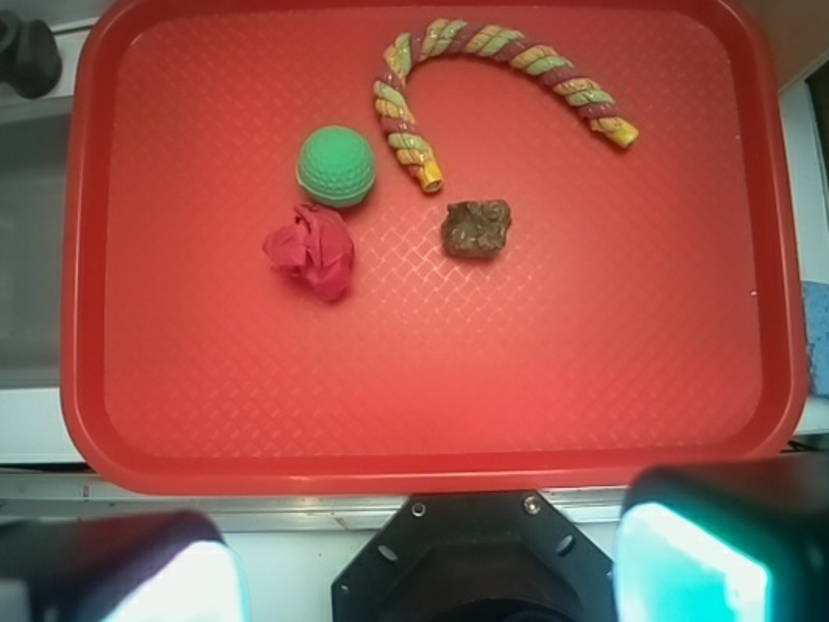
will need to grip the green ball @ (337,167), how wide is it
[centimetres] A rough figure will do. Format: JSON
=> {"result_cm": 4}
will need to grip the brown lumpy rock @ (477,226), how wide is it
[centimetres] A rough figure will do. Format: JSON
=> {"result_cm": 3}
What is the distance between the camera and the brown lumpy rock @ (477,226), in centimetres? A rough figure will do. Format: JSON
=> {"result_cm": 26}
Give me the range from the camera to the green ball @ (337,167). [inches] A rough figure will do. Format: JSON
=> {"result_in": 10}
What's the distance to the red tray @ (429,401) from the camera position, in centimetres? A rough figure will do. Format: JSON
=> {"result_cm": 28}
